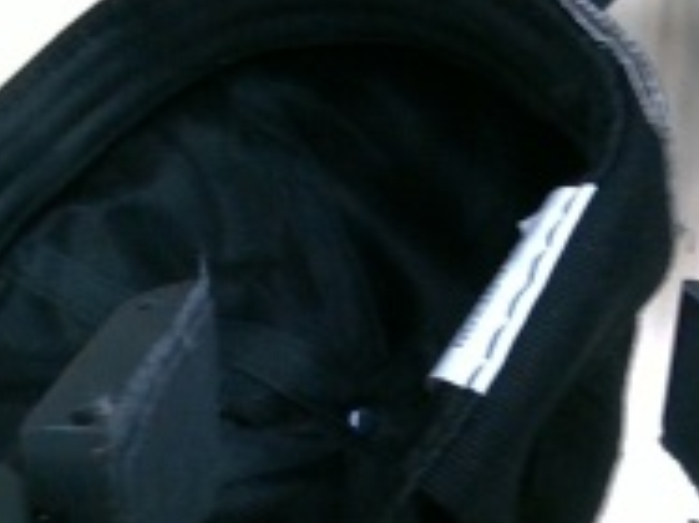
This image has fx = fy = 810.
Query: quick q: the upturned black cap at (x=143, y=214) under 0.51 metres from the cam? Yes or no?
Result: Yes.
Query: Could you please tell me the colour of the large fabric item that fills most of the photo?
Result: Black
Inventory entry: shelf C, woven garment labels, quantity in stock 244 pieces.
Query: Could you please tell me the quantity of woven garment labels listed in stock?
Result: The entry lists 244 pieces in stock.
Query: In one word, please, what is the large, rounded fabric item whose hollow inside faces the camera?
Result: Cap
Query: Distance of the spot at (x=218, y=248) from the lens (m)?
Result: 0.234
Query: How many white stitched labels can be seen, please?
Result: There is one white stitched label.
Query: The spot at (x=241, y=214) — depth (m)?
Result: 0.234
